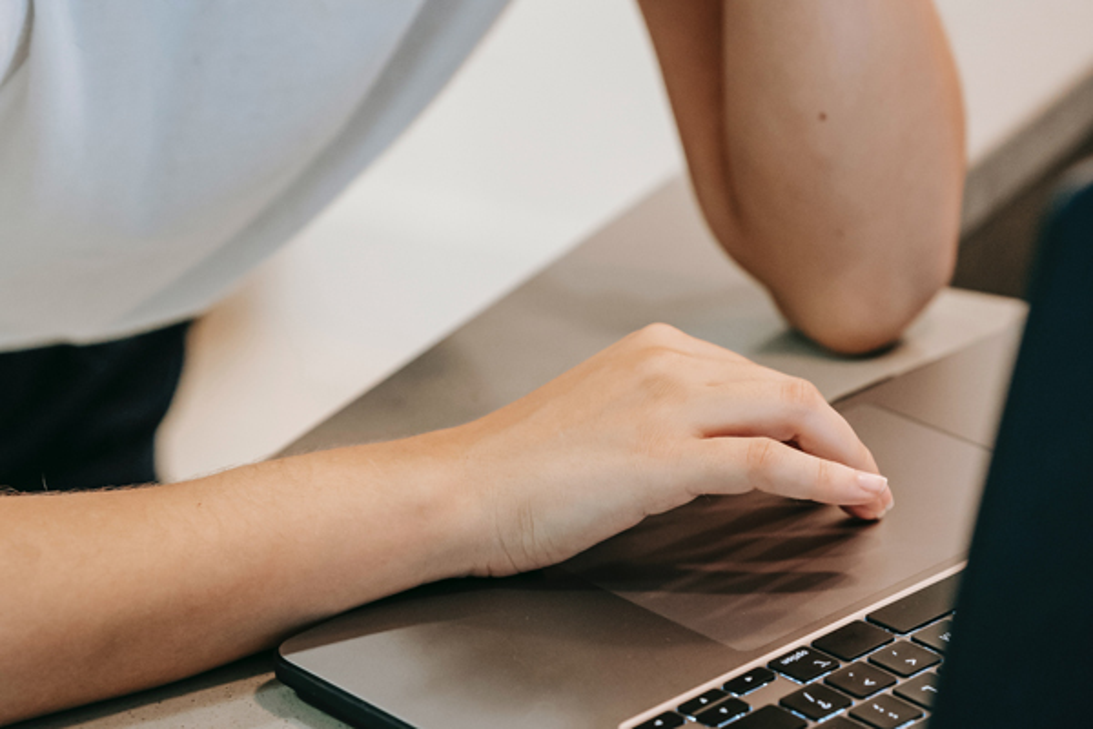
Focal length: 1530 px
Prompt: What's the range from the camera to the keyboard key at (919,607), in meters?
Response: Approx. 0.491 meters.

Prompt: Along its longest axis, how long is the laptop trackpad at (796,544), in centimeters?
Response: Approx. 13.9 centimeters.

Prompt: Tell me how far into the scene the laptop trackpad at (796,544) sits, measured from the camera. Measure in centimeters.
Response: Approx. 53.0 centimeters.

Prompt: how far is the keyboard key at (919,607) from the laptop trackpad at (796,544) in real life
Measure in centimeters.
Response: Approx. 5.3 centimeters.

